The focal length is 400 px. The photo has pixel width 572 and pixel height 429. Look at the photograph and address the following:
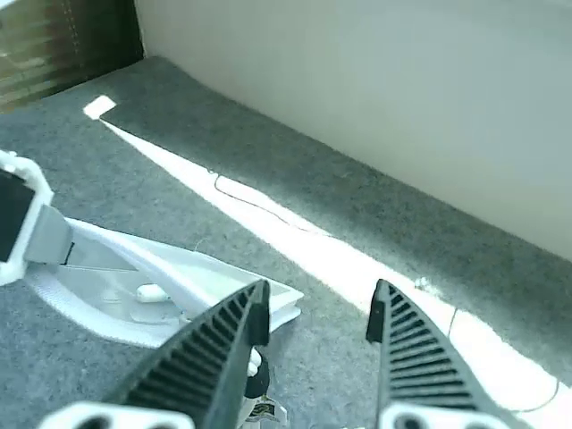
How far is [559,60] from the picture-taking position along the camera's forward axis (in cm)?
33.4

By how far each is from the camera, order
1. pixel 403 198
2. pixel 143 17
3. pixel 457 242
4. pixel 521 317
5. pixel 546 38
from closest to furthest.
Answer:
pixel 546 38 → pixel 521 317 → pixel 457 242 → pixel 403 198 → pixel 143 17

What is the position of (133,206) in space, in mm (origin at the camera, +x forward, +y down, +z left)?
(463, -9, 186)

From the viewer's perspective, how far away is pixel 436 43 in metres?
0.39

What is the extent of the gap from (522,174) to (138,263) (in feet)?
1.25

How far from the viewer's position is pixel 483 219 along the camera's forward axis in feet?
1.55

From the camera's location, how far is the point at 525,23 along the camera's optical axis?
1.093 ft

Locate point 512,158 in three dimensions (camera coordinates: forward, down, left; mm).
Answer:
(409, -57, -219)

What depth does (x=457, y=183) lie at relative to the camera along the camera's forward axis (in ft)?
1.53

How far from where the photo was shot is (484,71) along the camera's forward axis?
376mm

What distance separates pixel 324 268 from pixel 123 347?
0.20 metres

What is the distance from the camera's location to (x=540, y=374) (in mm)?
347

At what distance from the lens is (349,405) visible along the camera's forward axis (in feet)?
1.06

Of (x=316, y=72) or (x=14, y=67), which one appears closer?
(x=316, y=72)

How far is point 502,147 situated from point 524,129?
28mm

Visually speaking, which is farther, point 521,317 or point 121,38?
point 121,38

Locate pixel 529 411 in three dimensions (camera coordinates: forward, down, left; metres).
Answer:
(0.325, 0.159, -0.188)

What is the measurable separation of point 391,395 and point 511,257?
16.23 inches

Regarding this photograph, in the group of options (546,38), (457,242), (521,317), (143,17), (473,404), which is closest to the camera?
(473,404)

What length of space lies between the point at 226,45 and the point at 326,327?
16.37 inches

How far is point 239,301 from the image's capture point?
119 mm

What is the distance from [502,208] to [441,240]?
0.08 m

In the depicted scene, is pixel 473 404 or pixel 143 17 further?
pixel 143 17
